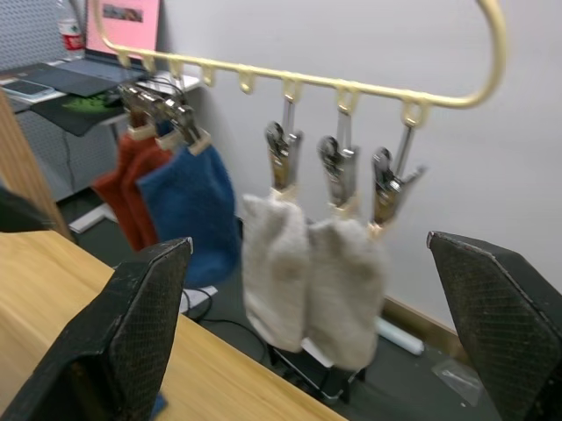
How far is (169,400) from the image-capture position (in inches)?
11.46

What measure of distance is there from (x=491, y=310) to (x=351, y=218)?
20.7 centimetres

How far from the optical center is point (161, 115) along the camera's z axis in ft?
0.996

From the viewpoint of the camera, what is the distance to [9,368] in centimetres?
31.4

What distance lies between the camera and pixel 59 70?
1134mm

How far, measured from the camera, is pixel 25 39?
118.4 cm

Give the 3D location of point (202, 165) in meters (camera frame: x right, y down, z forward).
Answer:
(-0.078, -0.041, 0.333)

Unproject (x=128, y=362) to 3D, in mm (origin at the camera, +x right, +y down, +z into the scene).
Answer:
(-29, 30, 64)

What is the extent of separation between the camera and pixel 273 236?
0.300 metres

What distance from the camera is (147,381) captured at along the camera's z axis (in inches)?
2.84

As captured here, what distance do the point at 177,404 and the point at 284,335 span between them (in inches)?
4.66

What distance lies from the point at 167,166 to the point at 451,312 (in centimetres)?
29.0

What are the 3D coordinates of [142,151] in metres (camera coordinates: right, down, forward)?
(-0.138, -0.055, 0.339)

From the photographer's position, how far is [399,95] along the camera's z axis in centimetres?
19.8

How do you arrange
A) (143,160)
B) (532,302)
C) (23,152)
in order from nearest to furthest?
(532,302)
(143,160)
(23,152)

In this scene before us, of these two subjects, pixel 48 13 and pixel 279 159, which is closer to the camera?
pixel 279 159

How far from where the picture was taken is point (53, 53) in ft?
4.136

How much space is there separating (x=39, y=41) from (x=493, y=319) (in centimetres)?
158.9

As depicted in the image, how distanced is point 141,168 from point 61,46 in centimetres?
129.1

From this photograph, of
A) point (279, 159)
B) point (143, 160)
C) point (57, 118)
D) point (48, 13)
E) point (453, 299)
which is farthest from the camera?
point (48, 13)

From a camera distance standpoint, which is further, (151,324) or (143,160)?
(143,160)

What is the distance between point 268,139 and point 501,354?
20.6cm

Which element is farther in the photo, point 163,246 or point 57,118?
point 57,118
